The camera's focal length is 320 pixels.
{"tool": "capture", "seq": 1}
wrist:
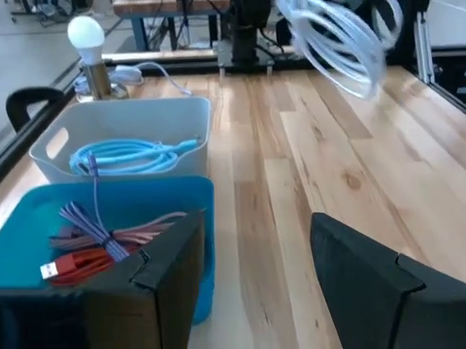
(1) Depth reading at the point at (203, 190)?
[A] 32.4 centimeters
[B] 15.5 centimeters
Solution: A
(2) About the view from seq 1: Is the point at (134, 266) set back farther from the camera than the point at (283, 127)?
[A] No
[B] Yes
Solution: A
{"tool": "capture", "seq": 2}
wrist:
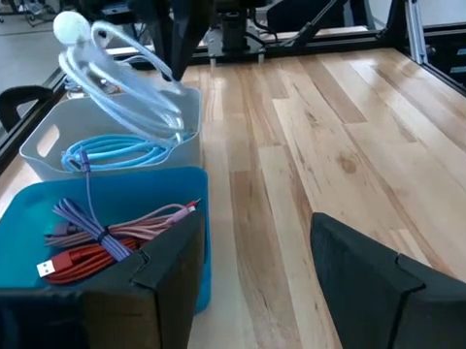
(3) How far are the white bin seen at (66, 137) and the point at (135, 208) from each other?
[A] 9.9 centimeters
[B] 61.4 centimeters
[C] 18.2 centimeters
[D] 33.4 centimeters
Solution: C
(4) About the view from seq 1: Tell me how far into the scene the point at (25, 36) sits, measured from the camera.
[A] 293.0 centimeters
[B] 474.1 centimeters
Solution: B
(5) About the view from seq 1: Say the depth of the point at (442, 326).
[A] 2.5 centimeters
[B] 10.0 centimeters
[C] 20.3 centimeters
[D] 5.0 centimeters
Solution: D
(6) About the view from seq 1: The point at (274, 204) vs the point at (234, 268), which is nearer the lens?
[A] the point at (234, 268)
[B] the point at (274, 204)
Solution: A
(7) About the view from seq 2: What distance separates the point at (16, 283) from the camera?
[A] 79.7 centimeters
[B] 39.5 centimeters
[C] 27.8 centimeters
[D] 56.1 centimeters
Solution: C
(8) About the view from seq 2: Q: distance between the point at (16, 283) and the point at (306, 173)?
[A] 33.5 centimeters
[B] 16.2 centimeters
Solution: A
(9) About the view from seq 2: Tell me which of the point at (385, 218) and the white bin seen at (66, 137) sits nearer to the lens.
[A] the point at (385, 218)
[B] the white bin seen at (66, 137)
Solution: A
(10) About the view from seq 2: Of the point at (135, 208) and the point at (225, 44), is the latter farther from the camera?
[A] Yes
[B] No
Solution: A
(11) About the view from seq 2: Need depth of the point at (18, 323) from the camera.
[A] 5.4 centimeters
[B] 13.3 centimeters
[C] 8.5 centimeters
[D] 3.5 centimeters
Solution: D
